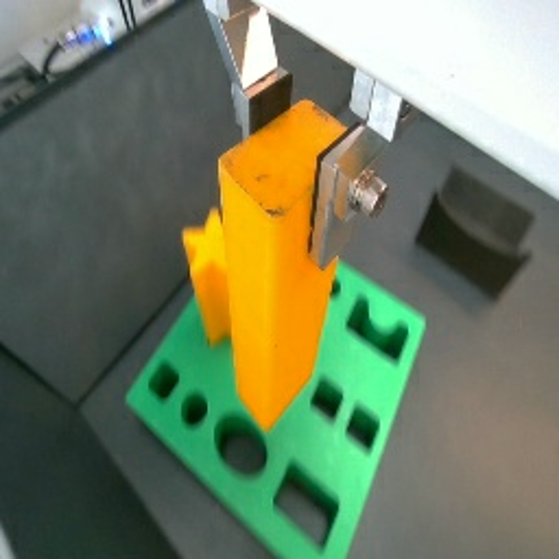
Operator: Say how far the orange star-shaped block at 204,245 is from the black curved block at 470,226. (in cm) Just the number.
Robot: 39.8
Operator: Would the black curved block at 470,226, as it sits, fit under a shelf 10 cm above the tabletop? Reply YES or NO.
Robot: YES.
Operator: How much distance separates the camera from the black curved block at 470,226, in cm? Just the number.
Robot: 48.9
